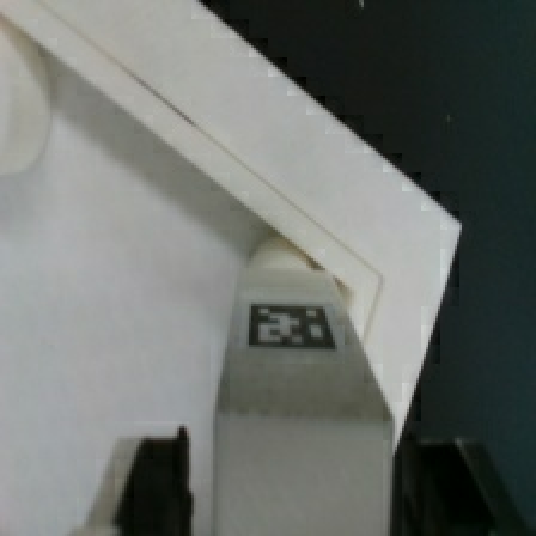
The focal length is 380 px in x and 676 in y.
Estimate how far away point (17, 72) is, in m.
0.13
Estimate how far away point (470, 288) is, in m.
0.17
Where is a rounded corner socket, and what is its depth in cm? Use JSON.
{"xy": [288, 252], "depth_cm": 14.2}
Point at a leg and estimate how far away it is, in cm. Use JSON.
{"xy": [297, 396], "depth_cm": 6.4}
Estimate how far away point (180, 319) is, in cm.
16.2
